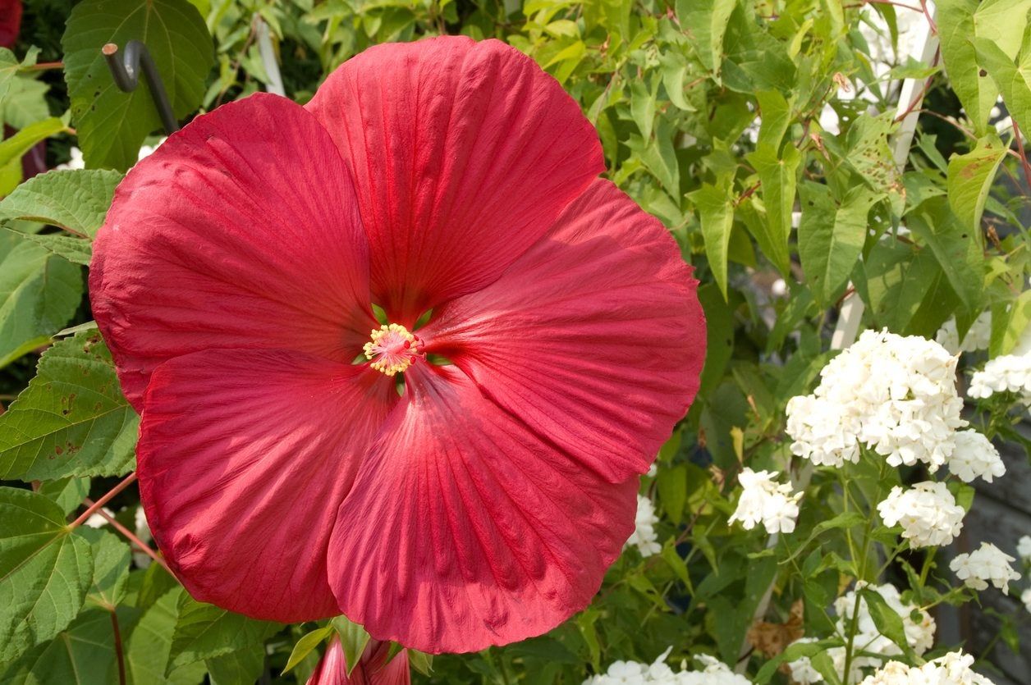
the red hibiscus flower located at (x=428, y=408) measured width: 231 millimetres
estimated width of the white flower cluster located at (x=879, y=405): 83 millimetres
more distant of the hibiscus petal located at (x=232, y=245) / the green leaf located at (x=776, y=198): The green leaf
